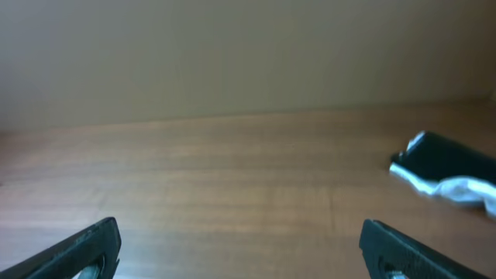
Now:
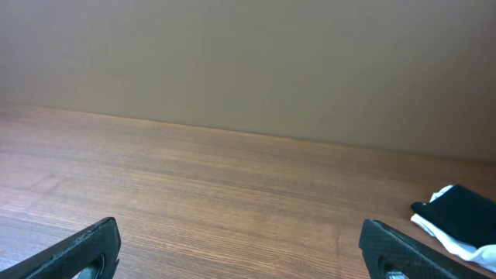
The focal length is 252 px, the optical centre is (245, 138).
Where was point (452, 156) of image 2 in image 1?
[433, 99]
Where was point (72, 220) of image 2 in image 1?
[127, 222]
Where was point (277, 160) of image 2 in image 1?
[276, 136]
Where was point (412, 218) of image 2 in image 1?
[391, 168]
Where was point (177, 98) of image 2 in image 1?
[178, 96]
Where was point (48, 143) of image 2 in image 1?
[83, 162]
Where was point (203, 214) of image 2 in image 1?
[223, 197]
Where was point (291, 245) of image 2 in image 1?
[294, 209]
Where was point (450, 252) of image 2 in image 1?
[419, 189]
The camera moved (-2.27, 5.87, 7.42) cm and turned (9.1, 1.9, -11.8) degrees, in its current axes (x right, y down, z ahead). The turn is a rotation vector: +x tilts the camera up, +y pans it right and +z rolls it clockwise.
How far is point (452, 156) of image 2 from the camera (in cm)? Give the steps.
Same point in image 1: (433, 99)
Lens distortion: small
Without the rotation = (433, 99) rotated by (-9.1, -1.9, 11.8) degrees = (420, 177)
Shift in x = 420 - 452 = -32 px
Pixels from centre = 420 - 245 = 175 px
Depth = (focal length * move right - pixels from centre * move ahead) / shift = (252 * (-2.27) - 175 * 7.42) / (-32) = (-572.04 - 1298.5) / (-32) = -1870.54 / (-32) = 58.5 cm
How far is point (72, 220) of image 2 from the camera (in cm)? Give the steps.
Same point in image 1: (127, 222)
Lens distortion: small
Without the rotation = (127, 222) rotated by (-9.1, -1.9, 11.8) degrees = (89, 241)
Shift in y = 241 - 220 = 21 px
Pixels from centre = 241 - 138 = 103 px
Depth = (focal length * move down - pixels from centre * move ahead) / shift = (252 * 5.87 - 103 * 7.42) / 21 = (1479.24 - 764.26) / 21 = 714.98 / 21 = 34.0 cm
